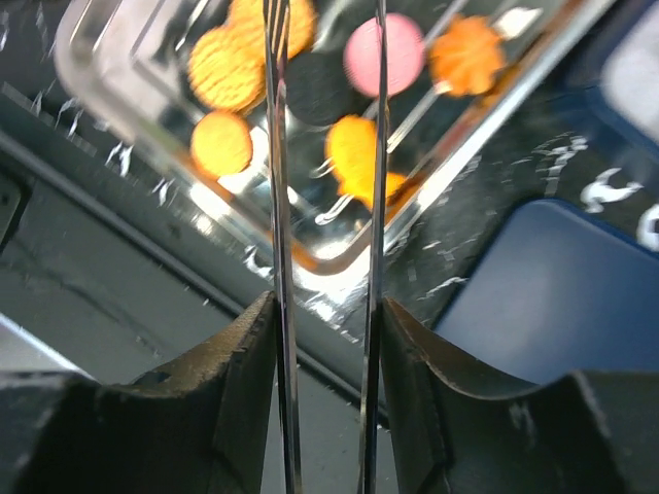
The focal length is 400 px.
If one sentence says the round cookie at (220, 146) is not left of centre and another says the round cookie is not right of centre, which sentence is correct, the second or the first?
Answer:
the second
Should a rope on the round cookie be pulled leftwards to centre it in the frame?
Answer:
no
